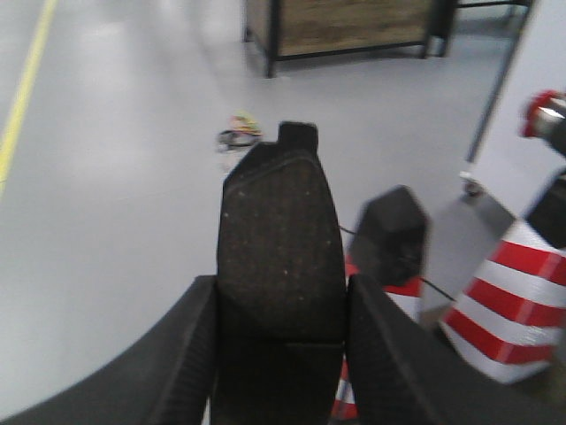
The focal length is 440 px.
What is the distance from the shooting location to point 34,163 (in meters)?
1.914

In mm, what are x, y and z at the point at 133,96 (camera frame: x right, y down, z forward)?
(-831, -569, 2435)

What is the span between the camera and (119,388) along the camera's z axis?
0.067 m

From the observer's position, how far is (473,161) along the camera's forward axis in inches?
67.64

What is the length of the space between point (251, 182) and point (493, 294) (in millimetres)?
793

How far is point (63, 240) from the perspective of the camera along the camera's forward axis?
61.16 inches

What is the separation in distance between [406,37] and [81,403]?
3085mm

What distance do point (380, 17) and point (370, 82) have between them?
0.414 metres

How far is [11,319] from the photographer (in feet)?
4.256

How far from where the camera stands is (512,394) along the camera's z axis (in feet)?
0.213

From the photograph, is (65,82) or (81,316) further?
(65,82)

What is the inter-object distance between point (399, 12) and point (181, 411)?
9.734 feet

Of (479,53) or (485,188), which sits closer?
(485,188)

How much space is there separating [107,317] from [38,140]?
1.160 meters

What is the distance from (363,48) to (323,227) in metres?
2.834

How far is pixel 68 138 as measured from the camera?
2.076m

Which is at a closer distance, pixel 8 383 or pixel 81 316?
pixel 8 383

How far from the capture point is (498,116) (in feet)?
5.066

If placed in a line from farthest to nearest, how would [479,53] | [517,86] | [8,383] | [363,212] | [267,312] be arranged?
[479,53]
[517,86]
[8,383]
[363,212]
[267,312]

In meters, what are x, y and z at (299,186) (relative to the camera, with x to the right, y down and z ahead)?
(0.006, -0.004, 0.159)

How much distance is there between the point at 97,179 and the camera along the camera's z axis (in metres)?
1.835

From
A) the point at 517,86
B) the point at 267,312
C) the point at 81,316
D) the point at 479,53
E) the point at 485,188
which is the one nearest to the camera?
the point at 267,312

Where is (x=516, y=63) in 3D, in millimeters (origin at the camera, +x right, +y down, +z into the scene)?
(754, -438, 1425)
